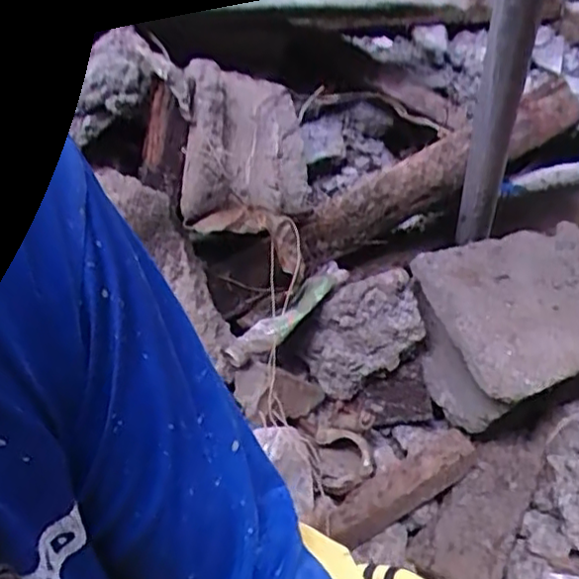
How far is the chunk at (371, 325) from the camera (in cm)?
84.2
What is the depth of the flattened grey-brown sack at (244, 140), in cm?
83.0
